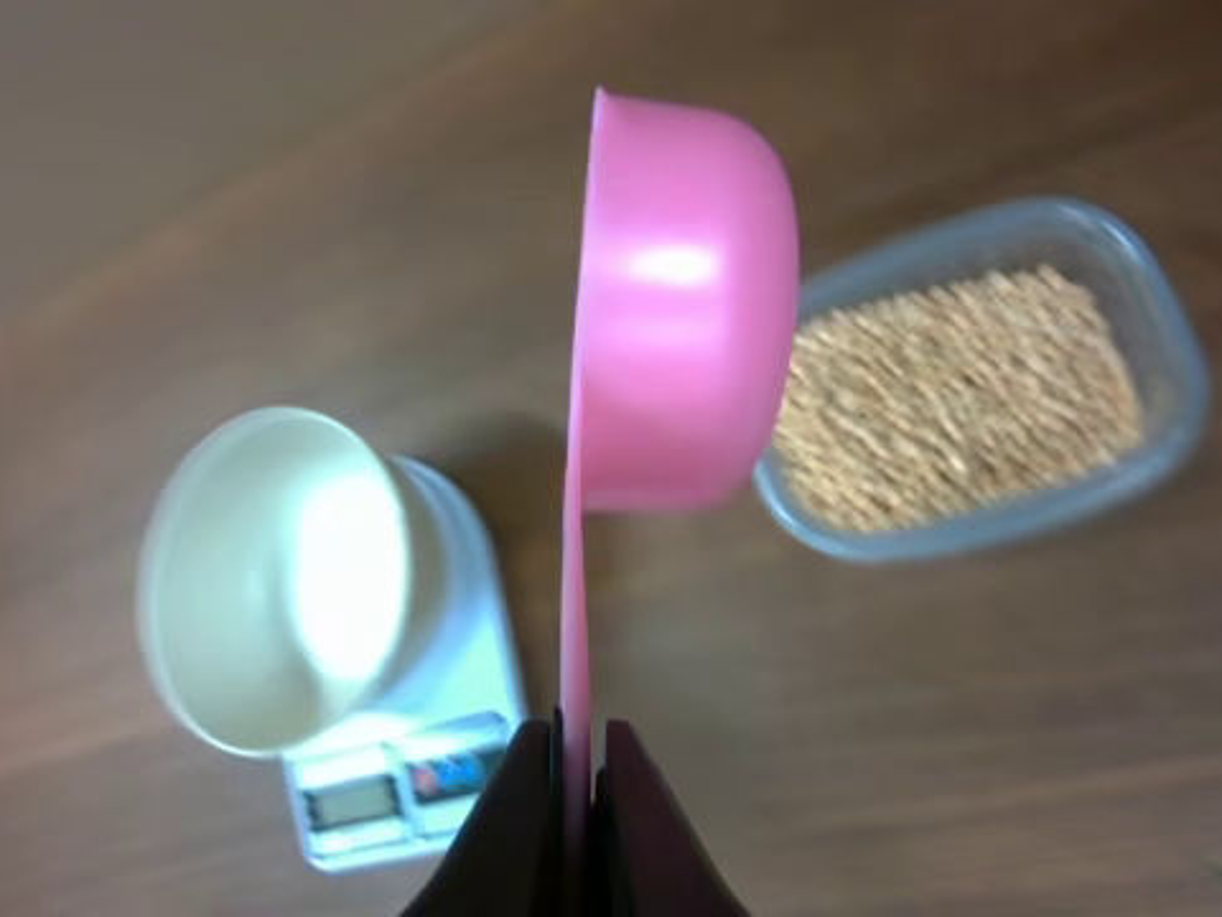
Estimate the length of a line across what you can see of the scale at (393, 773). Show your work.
True span ≈ 19.9 cm
Opposite edges: (359, 866), (481, 523)
Span in pixels = √((481 − 359)² + (866 − 523)²) = 364 px
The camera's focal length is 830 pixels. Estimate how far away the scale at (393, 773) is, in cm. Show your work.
Depth = focal length × true span / span in pixels = 830 × 19.9 / 364 = 45.4 cm
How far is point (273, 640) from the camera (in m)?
0.463
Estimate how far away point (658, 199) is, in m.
0.107
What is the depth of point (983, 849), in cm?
34.3
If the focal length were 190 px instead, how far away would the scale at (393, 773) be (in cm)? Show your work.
Depth = focal length × true span / span in pixels = 190 × 19.9 / 364 = 10.4 cm
